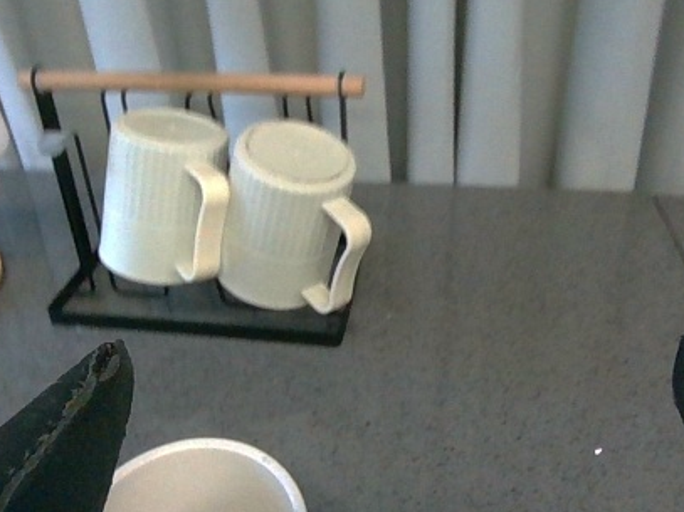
lateral correction for the small white cup near 167,187: left
the small white cup near 167,187 along-axis offset from the fingertips: 28.9 centimetres
